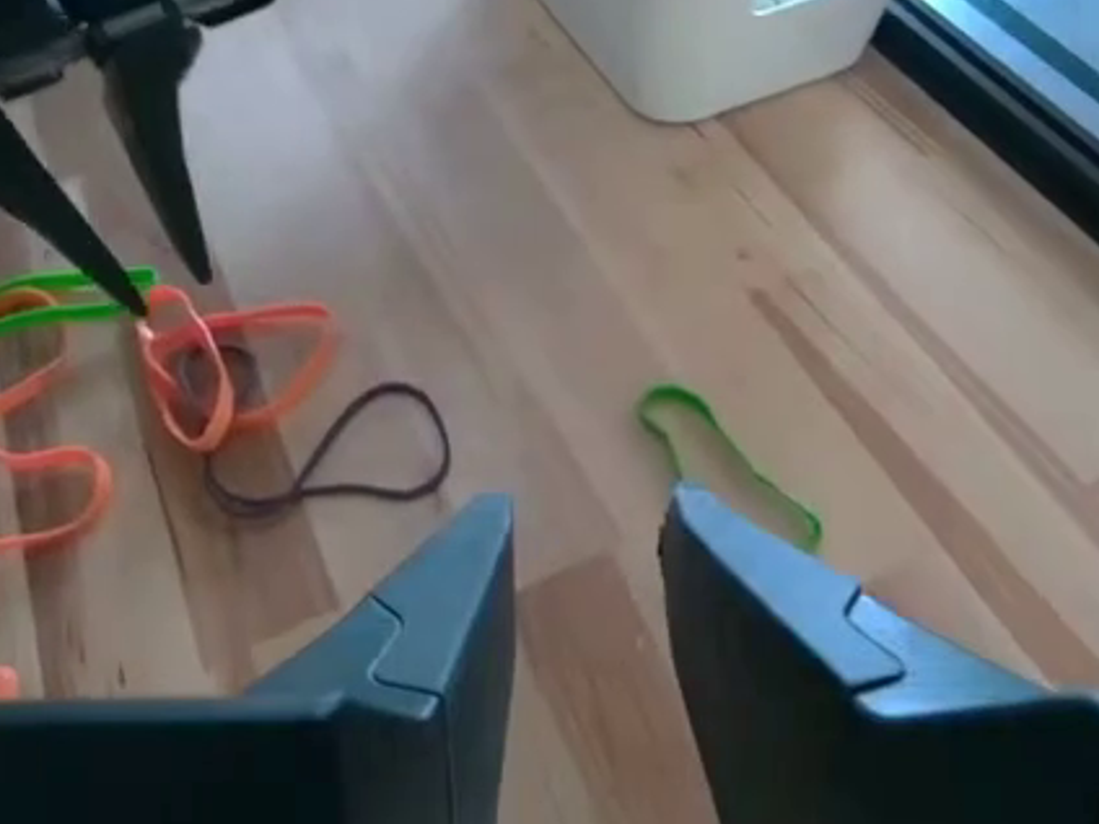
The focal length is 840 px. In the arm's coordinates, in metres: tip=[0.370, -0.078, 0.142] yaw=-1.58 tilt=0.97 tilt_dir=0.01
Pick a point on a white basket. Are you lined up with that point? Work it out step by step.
White basket: pixel (719, 11)
Where the gripper would land if lowered vertically: (573, 755)
Gap right in the image ≈ 0.063 m
Gap up in the image ≈ 0.252 m
Image right, in the arm's axes = (cos(yaw), sin(yaw)) = (cos(-1.58), sin(-1.58)) = (-0.009, -1.000)
Image up, in the arm's axes = (-sin(yaw), cos(yaw)) = (1.000, -0.009)
Move = gap right × image right + gap up × image up = 0.063 × (-0.009, -1.000) + 0.252 × (1.000, -0.009) = (0.251, -0.065) m
Goal = tip + move = (0.370, -0.078) + (0.251, -0.065) = (0.621, -0.143) m
Length of the move = √(0.251² + (-0.065)²) = 0.259 m
Lined up (within 0.02 m)? 0.259 ≥ 0.02, so no
